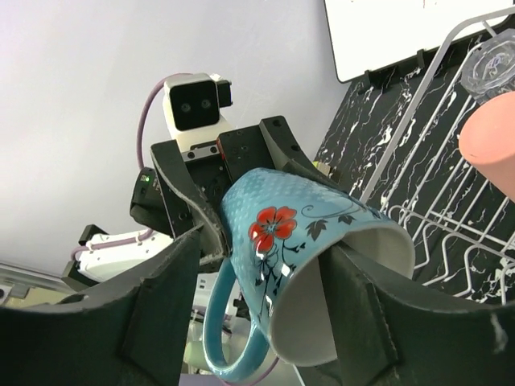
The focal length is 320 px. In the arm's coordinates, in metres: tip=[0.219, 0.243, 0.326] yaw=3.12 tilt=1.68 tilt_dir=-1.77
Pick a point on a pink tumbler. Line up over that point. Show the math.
Pink tumbler: pixel (487, 137)
Going straight down, the gripper lands at: (256, 237)
Error right in the image ≈ 0.086 m
Error up in the image ≈ 0.107 m
Image right, in the arm's axes = (cos(yaw), sin(yaw)) = (cos(3.12), sin(3.12)) = (-1.000, 0.022)
Image up, in the arm's axes = (-sin(yaw), cos(yaw)) = (-0.022, -1.000)
Move = error right × image right + error up × image up = 0.086 × (-1.000, 0.022) + 0.107 × (-0.022, -1.000) = (-0.088, -0.105) m
Target = tip + move = (0.219, 0.243) + (-0.088, -0.105) = (0.131, 0.138) m
Length of the move = √((-0.088)² + (-0.105)²) = 0.137 m
Already lined up (within 0.02 m)? 0.137 ≥ 0.02, so no
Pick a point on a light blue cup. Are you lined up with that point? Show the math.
Light blue cup: pixel (282, 217)
Going straight down, the gripper lands at: (256, 237)
Error right in the image ≈ 0.014 m
Error up in the image ≈ 0.003 m
Image right, in the arm's axes = (cos(yaw), sin(yaw)) = (cos(3.12), sin(3.12)) = (-1.000, 0.022)
Image up, in the arm's axes = (-sin(yaw), cos(yaw)) = (-0.022, -1.000)
Move = error right × image right + error up × image up = 0.014 × (-1.000, 0.022) + 0.003 × (-0.022, -1.000) = (-0.014, -0.003) m
Target = tip + move = (0.219, 0.243) + (-0.014, -0.003) = (0.205, 0.240) m
Length of the move = √((-0.014)² + (-0.003)²) = 0.014 m
Lined up (within 0.02 m)? 0.014 < 0.02, so yes
